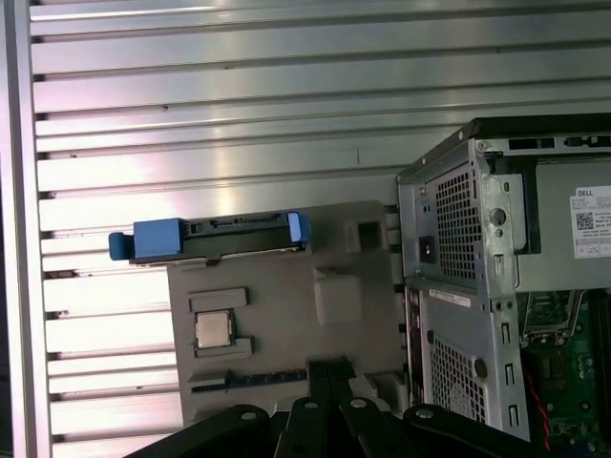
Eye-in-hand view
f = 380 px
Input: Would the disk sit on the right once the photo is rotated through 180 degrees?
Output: yes
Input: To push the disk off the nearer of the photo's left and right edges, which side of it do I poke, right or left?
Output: right
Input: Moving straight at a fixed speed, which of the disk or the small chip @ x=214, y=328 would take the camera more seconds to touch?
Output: the small chip
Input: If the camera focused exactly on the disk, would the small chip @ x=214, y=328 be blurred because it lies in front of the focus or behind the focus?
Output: behind the focus
